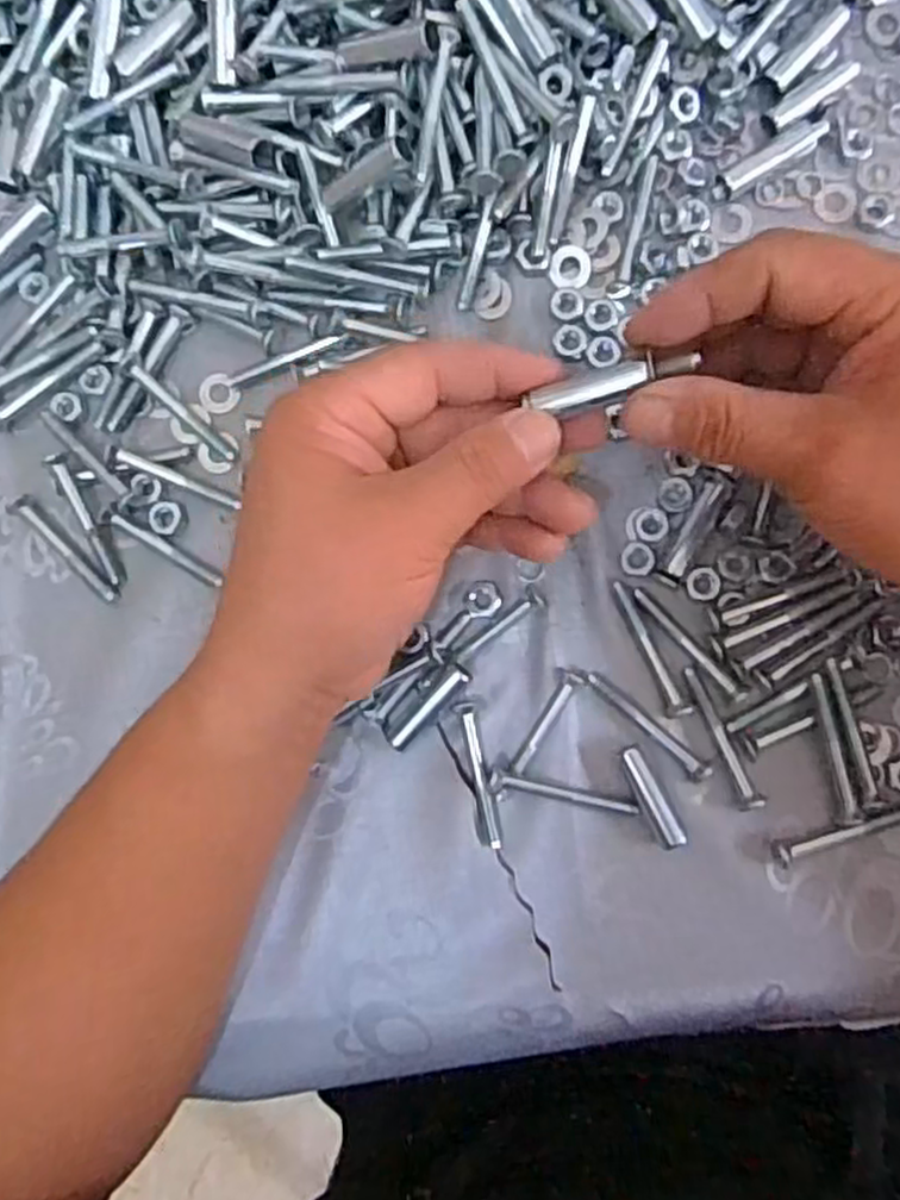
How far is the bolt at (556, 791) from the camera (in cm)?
33.0
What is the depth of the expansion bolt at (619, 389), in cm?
27.7
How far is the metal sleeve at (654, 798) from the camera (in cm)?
33.1
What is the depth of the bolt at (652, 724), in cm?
33.4
